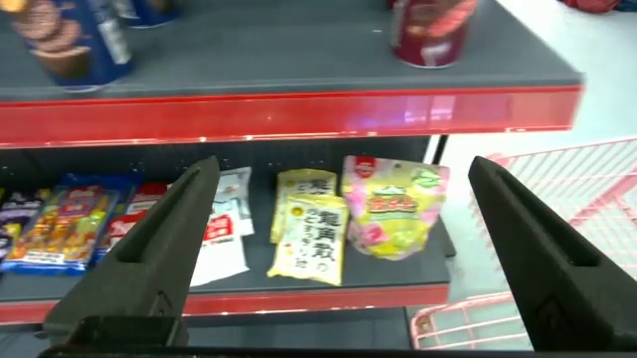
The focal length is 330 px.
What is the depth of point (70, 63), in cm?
26.4
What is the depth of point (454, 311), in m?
1.06
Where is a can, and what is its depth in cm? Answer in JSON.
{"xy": [430, 24], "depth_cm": 27.9}
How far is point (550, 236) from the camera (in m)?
0.09
